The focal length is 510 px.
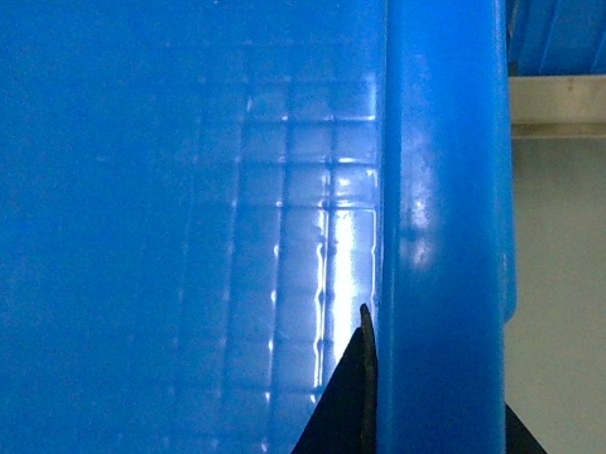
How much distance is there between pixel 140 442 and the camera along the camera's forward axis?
8.67 inches

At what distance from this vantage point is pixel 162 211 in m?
0.244

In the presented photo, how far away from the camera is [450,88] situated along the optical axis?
0.070 m

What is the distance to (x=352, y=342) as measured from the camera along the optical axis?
0.081 metres

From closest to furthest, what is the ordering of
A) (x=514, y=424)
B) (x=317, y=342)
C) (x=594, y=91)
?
(x=514, y=424)
(x=317, y=342)
(x=594, y=91)

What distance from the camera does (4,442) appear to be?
0.762 ft

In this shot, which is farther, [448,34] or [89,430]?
[89,430]

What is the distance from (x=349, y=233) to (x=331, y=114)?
6.0cm

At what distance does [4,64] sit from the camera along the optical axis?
0.284 meters

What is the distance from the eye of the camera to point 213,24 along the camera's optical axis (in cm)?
26.8

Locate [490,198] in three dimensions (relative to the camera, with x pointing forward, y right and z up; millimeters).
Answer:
(66, 25, 4)

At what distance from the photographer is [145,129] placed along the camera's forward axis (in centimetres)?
25.6

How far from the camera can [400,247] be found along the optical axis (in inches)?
2.65

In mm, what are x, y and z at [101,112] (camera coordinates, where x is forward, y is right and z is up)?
(263, -101, 58)

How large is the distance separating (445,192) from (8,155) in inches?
10.35

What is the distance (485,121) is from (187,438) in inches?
7.77

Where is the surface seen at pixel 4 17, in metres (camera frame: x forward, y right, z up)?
(0.291, -0.163, 0.116)

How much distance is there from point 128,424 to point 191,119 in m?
0.143

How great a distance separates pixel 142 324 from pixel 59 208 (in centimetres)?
7.3

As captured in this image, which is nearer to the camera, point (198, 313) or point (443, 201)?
point (443, 201)

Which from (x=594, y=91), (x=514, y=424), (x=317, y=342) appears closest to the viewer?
(x=514, y=424)

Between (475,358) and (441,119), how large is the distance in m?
0.033

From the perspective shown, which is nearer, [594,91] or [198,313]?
[198,313]
